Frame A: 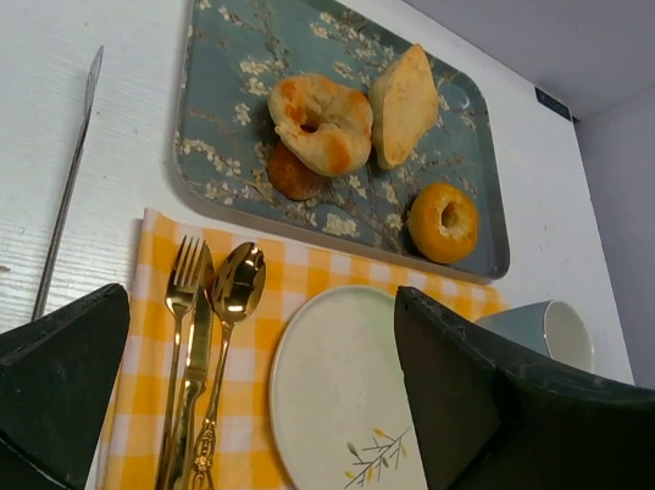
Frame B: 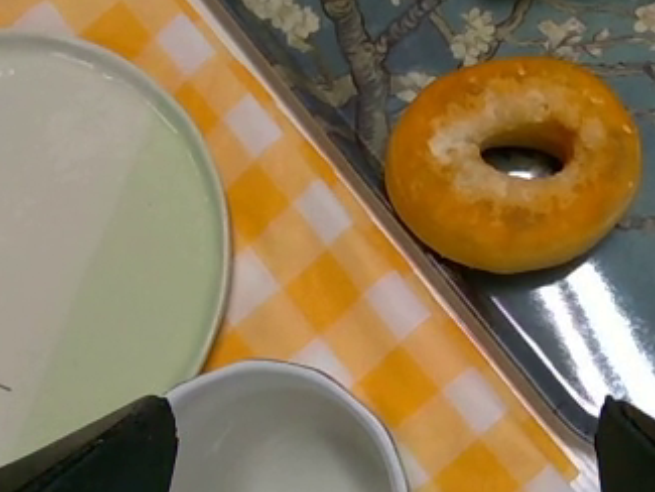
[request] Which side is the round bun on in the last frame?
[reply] right
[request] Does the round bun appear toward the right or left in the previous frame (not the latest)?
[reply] right
